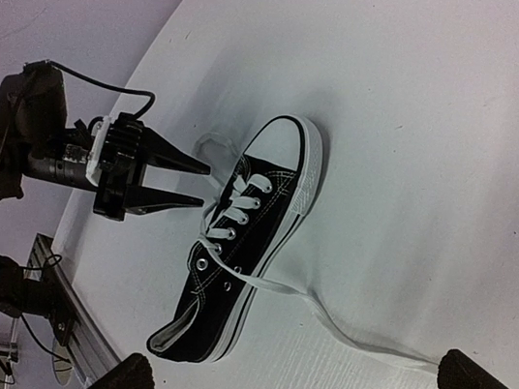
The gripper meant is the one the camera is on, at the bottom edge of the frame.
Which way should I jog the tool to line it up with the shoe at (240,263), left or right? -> left
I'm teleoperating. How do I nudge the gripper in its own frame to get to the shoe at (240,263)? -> left 4.8 cm, down 7.8 cm, forward 16.3 cm
